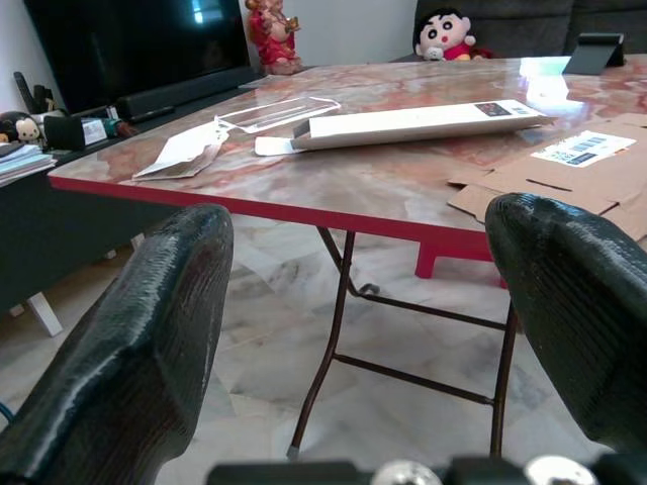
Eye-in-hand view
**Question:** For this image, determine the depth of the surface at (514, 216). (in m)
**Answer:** Roughly 0.086 meters from the viewpoint.

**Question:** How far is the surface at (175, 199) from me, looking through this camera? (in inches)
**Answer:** 17.5 inches or so.

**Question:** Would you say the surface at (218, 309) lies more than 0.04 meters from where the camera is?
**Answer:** Yes

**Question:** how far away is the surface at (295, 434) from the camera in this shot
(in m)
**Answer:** That's 0.911 meters.

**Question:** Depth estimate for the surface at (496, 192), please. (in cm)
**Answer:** Close to 33.5 centimeters.

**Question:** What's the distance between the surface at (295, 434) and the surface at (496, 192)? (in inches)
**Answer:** They're about 30.5 inches apart.

